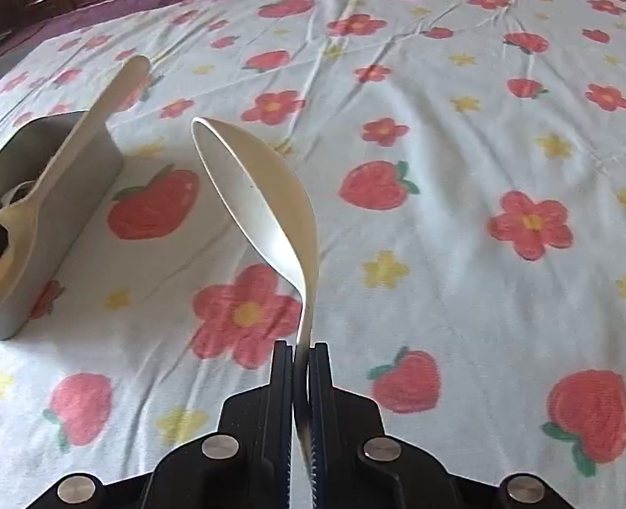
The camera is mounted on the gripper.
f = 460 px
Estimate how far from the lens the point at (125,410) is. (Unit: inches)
9.2 inches.

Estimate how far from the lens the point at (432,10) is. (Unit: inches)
19.2 inches.

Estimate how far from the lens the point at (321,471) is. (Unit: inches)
3.0 inches.

